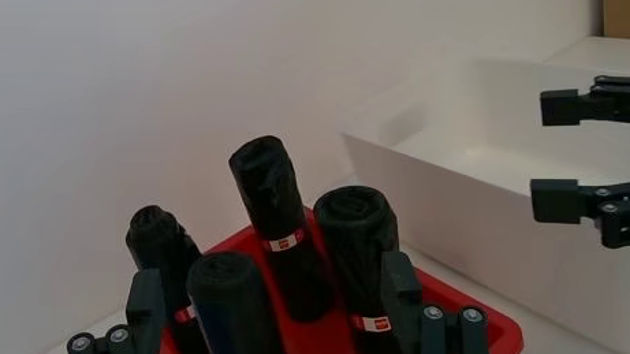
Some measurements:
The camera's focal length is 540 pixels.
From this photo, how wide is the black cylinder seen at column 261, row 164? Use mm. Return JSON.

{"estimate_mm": 39}

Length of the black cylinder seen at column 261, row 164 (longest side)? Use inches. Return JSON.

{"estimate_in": 6.3}

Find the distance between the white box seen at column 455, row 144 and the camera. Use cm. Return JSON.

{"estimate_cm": 60.6}

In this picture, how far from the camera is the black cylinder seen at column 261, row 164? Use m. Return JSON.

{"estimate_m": 0.394}

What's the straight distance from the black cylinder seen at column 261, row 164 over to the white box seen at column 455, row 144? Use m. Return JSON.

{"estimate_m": 0.308}

